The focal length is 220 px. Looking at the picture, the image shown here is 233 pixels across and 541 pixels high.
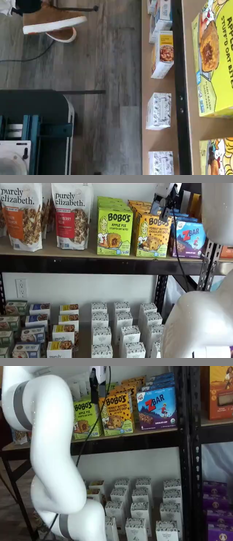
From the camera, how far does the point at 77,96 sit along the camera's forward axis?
106.6 centimetres

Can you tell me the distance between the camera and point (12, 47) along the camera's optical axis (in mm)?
1135

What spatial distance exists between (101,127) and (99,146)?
8.6 cm

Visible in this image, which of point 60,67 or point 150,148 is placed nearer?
point 150,148

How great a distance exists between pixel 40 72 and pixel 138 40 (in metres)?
0.520

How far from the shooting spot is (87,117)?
104.1 cm

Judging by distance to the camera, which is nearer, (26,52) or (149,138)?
(149,138)

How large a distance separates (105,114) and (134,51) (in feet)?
1.167

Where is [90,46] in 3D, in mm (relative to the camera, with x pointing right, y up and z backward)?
(-150, 231, -1128)

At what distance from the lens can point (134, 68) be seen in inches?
43.24

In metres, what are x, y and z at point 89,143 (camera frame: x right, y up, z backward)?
(-0.141, -0.237, -1.013)

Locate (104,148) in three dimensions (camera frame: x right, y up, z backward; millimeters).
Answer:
(-70, -262, -1005)

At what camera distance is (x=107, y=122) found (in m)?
1.034

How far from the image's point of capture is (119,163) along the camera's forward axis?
988 millimetres

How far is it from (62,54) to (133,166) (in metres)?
0.645

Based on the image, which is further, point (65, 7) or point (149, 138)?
point (65, 7)

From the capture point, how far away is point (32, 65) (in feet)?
3.632

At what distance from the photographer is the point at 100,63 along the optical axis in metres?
1.104

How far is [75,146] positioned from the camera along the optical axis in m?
1.011

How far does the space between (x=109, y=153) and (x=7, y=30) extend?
2.701 feet

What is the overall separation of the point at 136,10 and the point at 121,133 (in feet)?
2.146
